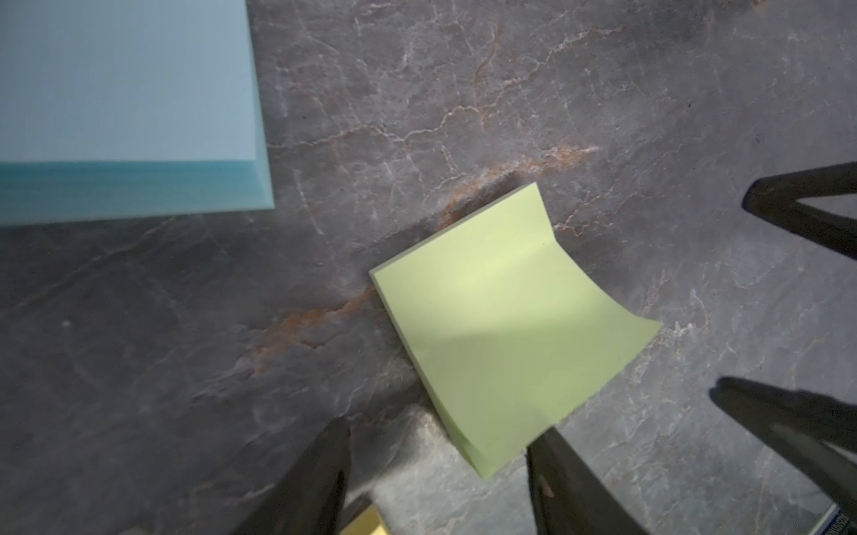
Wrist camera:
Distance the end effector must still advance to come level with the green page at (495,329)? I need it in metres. 0.032
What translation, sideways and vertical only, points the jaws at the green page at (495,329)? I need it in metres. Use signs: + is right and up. [0.025, 0.013]
